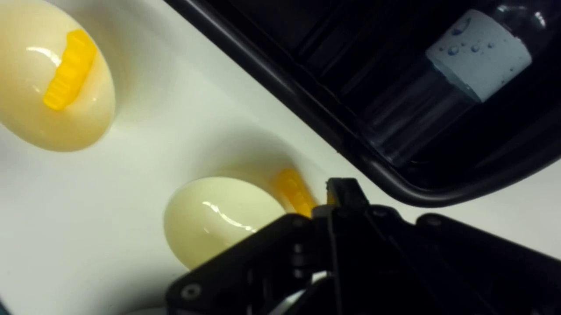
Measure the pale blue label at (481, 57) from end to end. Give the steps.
True span ≈ 3.4 cm
Endpoints: (451, 26), (506, 83)
Span in the image = √((506 − 451)² + (83 − 26)²) = 79 px
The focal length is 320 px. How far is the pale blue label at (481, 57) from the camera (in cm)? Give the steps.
Distance = focal length × true span ÷ span in the image = 320 × 3.4 ÷ 79 = 13.8 cm
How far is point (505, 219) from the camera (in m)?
0.21
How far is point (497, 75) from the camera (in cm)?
13.5
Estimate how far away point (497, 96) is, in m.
0.16
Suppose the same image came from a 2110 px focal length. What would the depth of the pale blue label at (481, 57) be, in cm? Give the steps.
Distance = focal length × true span ÷ span in the image = 2110 × 3.4 ÷ 79 = 90.8 cm
